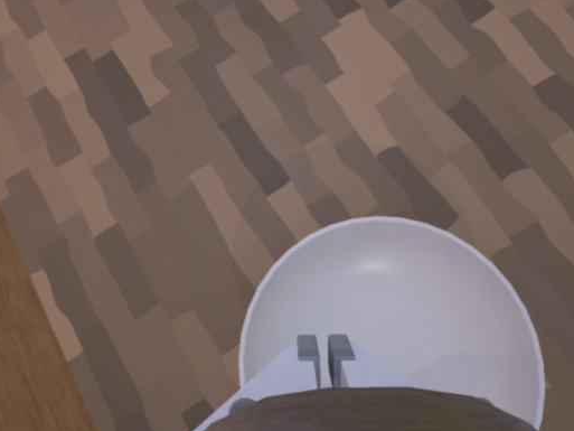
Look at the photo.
(1) Measure the straight-line distance from the spot at (115, 324) to the bowl at (402, 311).
Solution: 8.7 inches
(2) is the bowl at (402, 311) more distant from the lens than the spot at (177, 30)
Solution: Nope
(3) From this vantage point, how far off is the spot at (551, 343)?
Solution: 9.9 inches
(4) Please tell me the depth of the spot at (501, 356) as seen from the camera.
Solution: 8.9 inches
